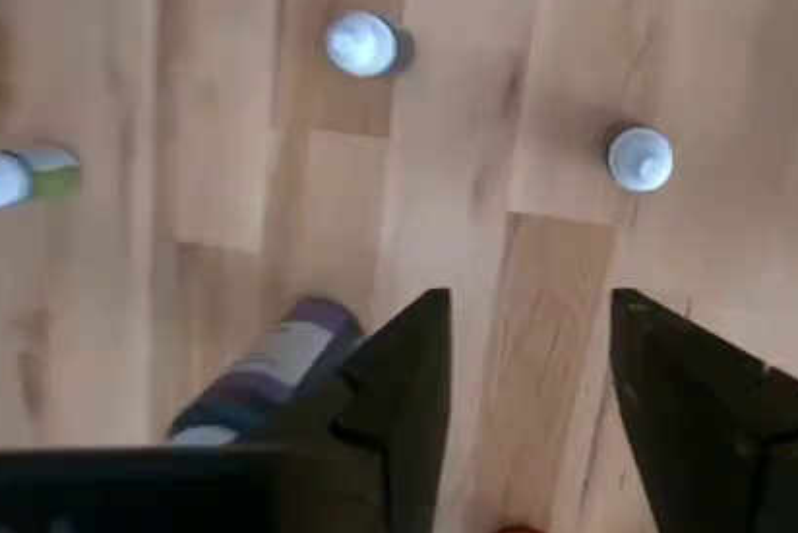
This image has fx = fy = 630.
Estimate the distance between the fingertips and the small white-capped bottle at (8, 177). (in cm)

The small white-capped bottle at (8, 177) is 19.2 centimeters away.

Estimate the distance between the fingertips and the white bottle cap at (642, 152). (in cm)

The white bottle cap at (642, 152) is 7.9 centimeters away.

